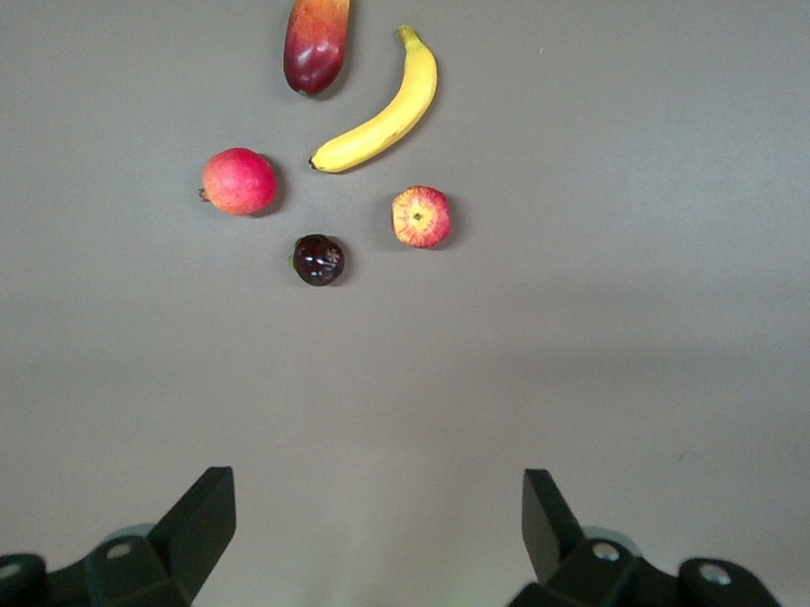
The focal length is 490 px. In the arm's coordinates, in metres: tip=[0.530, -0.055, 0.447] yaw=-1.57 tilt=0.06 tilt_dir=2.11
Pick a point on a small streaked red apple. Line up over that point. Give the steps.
Small streaked red apple: pixel (420, 211)
Where the gripper would land: (421, 314)
Gap right in the image ≈ 0.004 m
Gap up in the image ≈ 0.122 m
Image right, in the arm's axes = (cos(yaw), sin(yaw)) = (cos(-1.57), sin(-1.57)) = (0.001, -1.000)
Image up, in the arm's axes = (-sin(yaw), cos(yaw)) = (1.000, 0.001)
Move = gap right × image right + gap up × image up = 0.004 × (0.001, -1.000) + 0.122 × (1.000, 0.001) = (0.122, -0.004) m
Goal = tip + move = (0.530, -0.055) + (0.122, -0.004) = (0.652, -0.059) m
Distance to move = √(0.122² + (-0.004)²) = 0.122 m
Lined up before moving (within 0.02 m)? 0.122 ≥ 0.02, so no
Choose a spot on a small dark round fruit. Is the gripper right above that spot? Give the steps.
Small dark round fruit: pixel (319, 258)
Where the gripper would land: (421, 314)
Gap right in the image ≈ -0.113 m
Gap up in the image ≈ 0.073 m
Image right, in the arm's axes = (cos(yaw), sin(yaw)) = (cos(-1.57), sin(-1.57)) = (0.001, -1.000)
Image up, in the arm's axes = (-sin(yaw), cos(yaw)) = (1.000, 0.001)
Move = gap right × image right + gap up × image up = -0.113 × (0.001, -1.000) + 0.073 × (1.000, 0.001) = (0.073, 0.113) m
Goal = tip + move = (0.530, -0.055) + (0.073, 0.113) = (0.603, 0.058) m
Distance to move = √(0.073² + 0.113²) = 0.135 m
Lined up (within 0.02 m)? 0.135 ≥ 0.02, so no
